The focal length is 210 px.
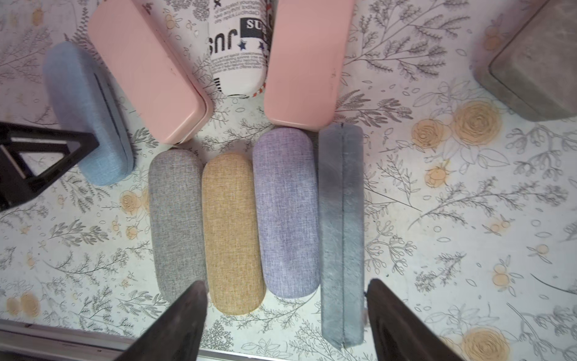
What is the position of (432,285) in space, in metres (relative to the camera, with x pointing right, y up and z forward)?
(0.146, -0.100, 0.214)

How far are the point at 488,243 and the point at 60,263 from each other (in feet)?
1.733

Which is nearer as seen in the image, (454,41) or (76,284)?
(454,41)

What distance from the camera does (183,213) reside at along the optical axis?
9.16 inches

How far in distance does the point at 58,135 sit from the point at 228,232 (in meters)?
0.199

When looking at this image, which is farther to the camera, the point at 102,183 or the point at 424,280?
the point at 102,183

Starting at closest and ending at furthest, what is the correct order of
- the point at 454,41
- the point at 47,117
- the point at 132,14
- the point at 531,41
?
the point at 531,41 < the point at 454,41 < the point at 132,14 < the point at 47,117

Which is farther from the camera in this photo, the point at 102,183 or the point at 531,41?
the point at 102,183

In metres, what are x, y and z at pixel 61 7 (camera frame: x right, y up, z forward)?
(-0.283, 0.200, 0.251)

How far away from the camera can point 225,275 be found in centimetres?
22.0

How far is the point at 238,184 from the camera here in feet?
0.698

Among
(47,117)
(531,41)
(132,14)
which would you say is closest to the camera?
(531,41)

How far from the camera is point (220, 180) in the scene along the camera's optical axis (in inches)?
8.49

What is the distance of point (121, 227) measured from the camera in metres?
0.277

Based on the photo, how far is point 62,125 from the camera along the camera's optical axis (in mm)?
239

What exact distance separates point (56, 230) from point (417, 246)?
46.6cm

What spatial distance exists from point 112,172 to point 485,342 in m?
0.432

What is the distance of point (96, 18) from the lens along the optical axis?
227mm

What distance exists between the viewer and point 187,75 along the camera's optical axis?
22.8 centimetres

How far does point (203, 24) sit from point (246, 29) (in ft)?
0.258

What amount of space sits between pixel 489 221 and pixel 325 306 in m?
0.176

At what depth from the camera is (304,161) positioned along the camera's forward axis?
19.2cm

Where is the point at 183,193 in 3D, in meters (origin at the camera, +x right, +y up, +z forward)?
(-0.118, -0.014, 0.231)
